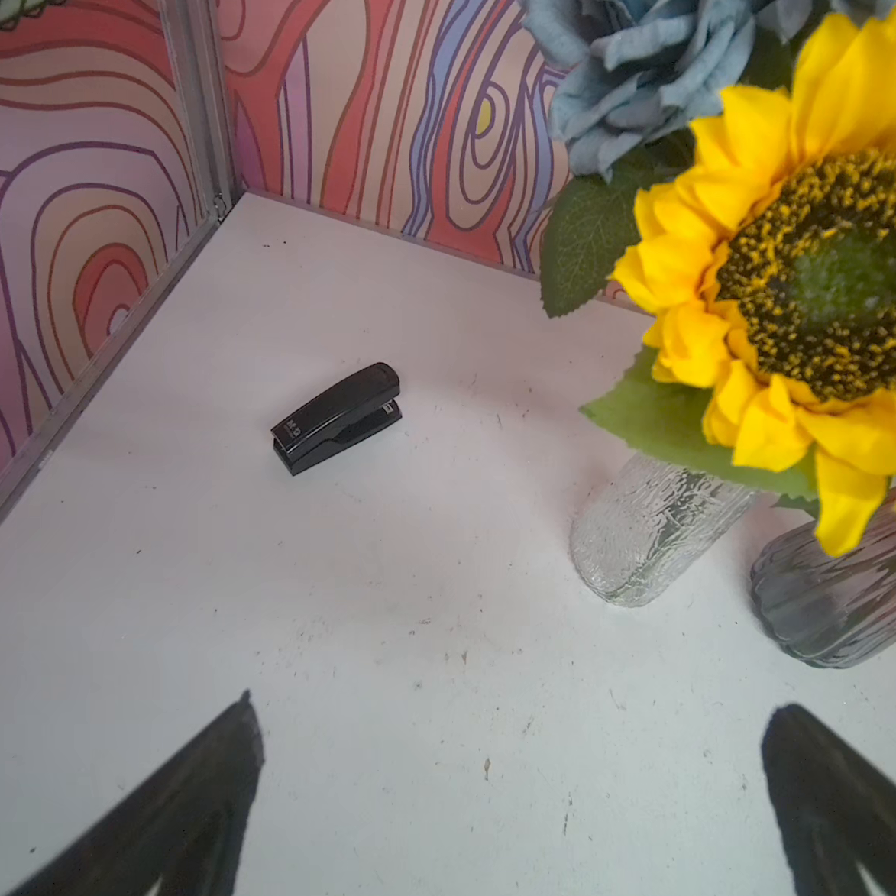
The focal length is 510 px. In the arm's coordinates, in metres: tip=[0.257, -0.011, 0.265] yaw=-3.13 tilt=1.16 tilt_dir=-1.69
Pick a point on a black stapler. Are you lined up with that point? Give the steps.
Black stapler: at (338, 416)
Going straight down, the gripper lands at: (380, 828)
Error right in the image ≈ -0.069 m
Error up in the image ≈ 0.234 m
Image right, in the arm's axes = (cos(yaw), sin(yaw)) = (cos(-3.13), sin(-3.13)) = (-1.000, -0.012)
Image up, in the arm's axes = (-sin(yaw), cos(yaw)) = (0.012, -1.000)
Move = error right * image right + error up * image up = -0.069 * (-1.000, -0.012) + 0.234 * (0.012, -1.000) = (0.072, -0.233) m
New position = tip + move = (0.257, -0.011) + (0.072, -0.233) = (0.329, -0.244) m
Distance to move = sqrt(0.072^2 + (-0.233)^2) = 0.244 m
Lined up (within 0.02 m)? 0.244 >= 0.02, so no
